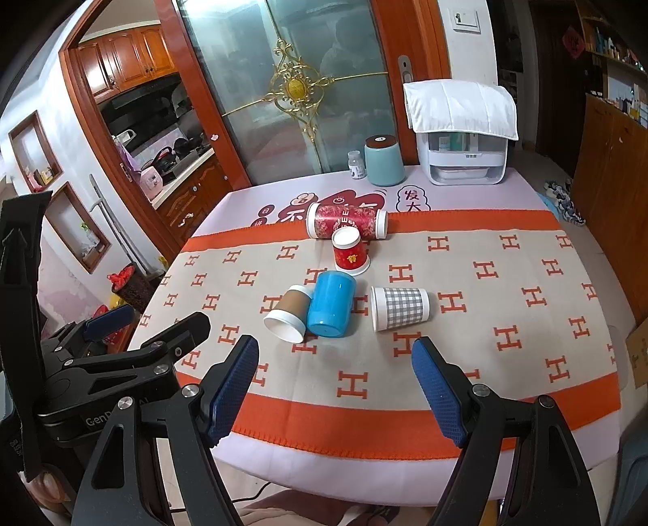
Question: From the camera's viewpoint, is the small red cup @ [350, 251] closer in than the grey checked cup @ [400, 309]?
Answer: No.

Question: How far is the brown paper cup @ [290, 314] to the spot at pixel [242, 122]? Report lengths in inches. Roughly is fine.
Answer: About 33 inches.

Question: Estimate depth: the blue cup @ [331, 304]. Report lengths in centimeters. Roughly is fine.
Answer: About 43 centimeters.

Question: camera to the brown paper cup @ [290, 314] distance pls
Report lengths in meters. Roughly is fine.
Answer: About 0.43 meters.

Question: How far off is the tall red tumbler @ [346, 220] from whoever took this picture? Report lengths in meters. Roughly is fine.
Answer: About 0.56 meters.

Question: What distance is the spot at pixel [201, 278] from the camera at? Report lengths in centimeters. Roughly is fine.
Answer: About 66 centimeters.

